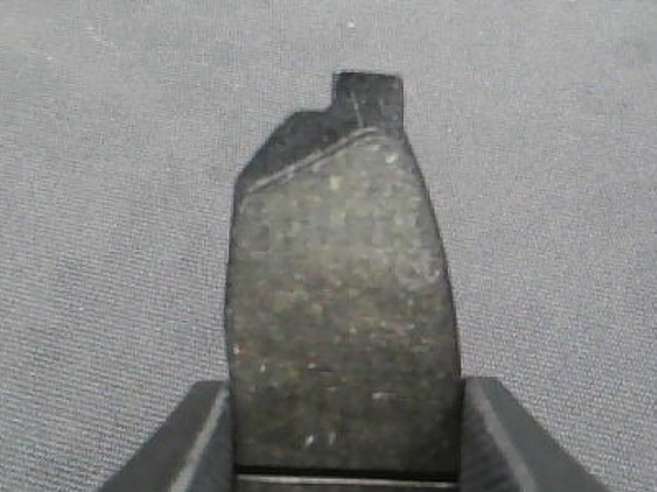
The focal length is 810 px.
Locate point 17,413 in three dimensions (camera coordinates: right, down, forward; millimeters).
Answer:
(-125, 68, 333)

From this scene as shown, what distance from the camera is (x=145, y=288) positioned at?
1.193 feet

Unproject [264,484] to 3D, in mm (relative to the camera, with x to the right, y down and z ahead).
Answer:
(-10, 36, 122)

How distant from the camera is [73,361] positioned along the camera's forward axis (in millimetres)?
345

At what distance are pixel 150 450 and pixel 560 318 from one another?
0.279 metres

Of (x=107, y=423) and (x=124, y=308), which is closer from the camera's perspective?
(x=107, y=423)

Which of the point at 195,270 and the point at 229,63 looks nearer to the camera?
the point at 195,270

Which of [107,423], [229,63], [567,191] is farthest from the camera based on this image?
[229,63]

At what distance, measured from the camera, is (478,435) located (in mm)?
104

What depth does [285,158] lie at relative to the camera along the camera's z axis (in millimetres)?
120

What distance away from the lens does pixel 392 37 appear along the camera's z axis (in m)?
0.452

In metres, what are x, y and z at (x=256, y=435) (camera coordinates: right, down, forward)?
(-0.011, 0.028, 0.121)

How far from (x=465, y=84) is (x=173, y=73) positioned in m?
0.156

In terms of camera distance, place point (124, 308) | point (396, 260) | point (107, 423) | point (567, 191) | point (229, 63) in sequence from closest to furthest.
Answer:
1. point (396, 260)
2. point (107, 423)
3. point (124, 308)
4. point (567, 191)
5. point (229, 63)

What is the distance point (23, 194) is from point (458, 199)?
8.20 inches

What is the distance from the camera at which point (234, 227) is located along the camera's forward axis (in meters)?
0.119

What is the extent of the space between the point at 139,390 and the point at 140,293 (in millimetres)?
46

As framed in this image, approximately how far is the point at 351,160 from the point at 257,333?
0.029m

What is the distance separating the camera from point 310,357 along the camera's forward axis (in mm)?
121

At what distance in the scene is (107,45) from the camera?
1.490 feet

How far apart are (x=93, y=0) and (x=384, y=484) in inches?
16.60

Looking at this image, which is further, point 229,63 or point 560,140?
point 229,63

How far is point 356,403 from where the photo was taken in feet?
0.399
